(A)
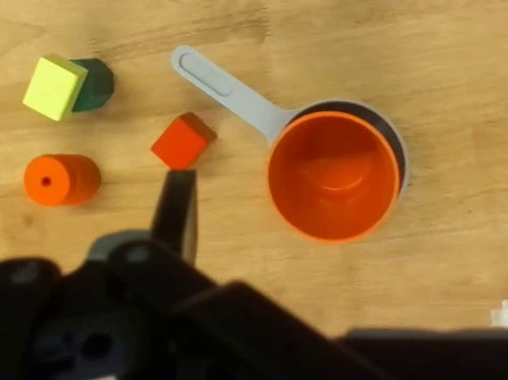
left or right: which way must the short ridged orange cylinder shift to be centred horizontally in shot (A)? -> right
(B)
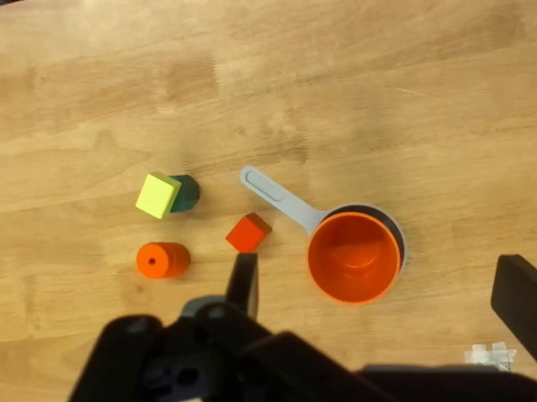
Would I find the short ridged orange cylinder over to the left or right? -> left
